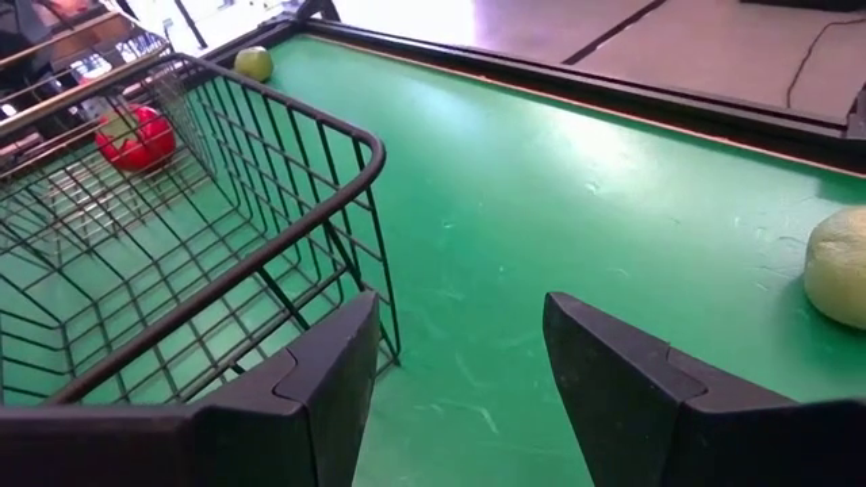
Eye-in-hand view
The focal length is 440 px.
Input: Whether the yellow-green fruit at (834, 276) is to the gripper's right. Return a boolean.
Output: True
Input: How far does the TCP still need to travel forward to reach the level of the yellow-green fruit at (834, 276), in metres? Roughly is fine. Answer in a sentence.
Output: Along where the gripper points, the separation between its tips and the yellow-green fruit at (834, 276) is 0.07 metres.
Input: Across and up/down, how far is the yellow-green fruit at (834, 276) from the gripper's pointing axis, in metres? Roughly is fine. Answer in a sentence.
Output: To center the yellow-green fruit at (834, 276) on the tool axis, the gripper moves 0.16 metres to the right and 0.02 metres down.
